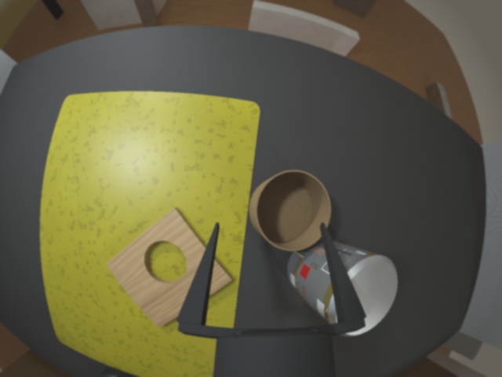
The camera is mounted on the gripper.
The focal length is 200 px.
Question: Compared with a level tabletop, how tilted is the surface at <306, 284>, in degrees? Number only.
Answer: 90

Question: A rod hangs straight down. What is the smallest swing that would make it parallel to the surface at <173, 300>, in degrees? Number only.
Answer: 90

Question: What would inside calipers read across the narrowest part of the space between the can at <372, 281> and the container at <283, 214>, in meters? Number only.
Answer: 0.01

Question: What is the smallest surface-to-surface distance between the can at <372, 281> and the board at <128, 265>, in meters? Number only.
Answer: 0.06

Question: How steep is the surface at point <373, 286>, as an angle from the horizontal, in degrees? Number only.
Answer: 0

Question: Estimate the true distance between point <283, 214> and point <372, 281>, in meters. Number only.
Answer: 0.12

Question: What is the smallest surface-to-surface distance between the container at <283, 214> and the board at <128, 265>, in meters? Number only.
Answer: 0.06

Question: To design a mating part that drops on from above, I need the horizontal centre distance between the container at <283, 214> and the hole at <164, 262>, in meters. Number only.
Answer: 0.15

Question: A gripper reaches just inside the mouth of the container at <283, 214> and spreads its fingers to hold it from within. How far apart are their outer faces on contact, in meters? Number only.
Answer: 0.07

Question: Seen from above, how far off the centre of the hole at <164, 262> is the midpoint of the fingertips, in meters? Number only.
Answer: 0.11

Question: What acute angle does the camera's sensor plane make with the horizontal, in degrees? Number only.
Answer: 9

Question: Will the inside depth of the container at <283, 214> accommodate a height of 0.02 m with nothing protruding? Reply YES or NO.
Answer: YES.

